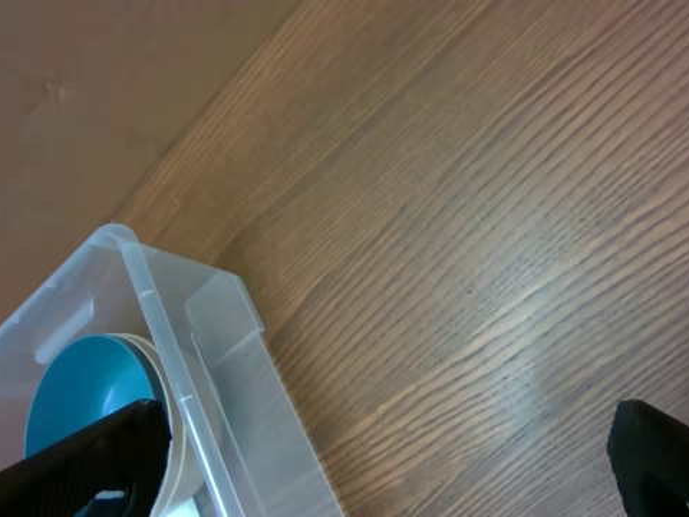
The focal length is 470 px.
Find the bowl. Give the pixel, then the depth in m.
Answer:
[85, 402], 0.460 m

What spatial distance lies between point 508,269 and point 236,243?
0.881 feet

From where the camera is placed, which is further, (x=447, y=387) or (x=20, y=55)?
(x=20, y=55)

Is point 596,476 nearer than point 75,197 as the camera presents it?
Yes

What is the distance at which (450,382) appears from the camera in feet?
1.155

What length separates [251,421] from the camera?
429mm

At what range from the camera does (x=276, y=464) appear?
1.354 feet

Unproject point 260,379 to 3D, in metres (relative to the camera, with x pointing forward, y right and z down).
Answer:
(0.430, -0.075, 0.110)

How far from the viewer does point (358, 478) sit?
377 mm

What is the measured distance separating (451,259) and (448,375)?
0.090 meters

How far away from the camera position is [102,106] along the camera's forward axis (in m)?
0.471

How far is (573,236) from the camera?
322 mm

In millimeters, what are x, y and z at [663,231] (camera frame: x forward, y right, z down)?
(295, 215, -18)

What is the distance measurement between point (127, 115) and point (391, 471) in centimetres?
42.5

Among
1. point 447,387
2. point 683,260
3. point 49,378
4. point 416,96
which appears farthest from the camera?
point 49,378

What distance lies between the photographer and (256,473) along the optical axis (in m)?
0.422

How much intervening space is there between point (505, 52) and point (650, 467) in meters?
0.364

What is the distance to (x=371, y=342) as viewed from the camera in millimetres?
389
